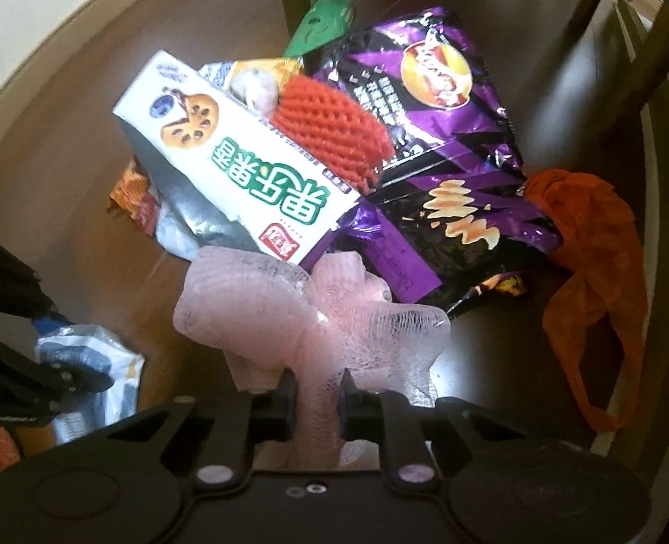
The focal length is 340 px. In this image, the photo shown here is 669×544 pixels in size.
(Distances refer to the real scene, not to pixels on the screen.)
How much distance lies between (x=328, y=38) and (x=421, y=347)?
26.4 centimetres

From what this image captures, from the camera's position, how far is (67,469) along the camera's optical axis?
41 mm

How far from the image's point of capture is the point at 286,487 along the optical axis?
0.051 m

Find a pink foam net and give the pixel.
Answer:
(311, 323)

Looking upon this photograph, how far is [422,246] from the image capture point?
19.6 cm

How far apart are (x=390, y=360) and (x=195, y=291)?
0.085 meters

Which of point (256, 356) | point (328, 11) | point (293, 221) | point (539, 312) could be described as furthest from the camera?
point (328, 11)

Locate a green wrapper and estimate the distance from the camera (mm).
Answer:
(319, 20), 256 mm

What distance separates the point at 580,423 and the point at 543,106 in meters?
0.298

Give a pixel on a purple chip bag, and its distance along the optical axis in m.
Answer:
(443,145), 0.214 m

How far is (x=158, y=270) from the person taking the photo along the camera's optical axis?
0.764ft

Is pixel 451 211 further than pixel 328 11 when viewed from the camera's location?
No

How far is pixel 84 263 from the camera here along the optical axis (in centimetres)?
23.9

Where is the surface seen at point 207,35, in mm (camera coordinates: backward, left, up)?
(-329, 152, 300)

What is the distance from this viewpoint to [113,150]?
277mm

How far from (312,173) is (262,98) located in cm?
8.5

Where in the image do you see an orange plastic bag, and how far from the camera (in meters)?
[595, 277], 0.198 meters

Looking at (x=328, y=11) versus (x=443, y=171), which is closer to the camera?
(x=443, y=171)

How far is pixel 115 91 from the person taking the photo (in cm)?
31.0

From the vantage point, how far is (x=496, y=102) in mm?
211

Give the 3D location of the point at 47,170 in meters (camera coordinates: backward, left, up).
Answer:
(-0.281, 0.333, 0.129)

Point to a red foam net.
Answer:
[334, 126]

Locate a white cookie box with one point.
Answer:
(232, 167)
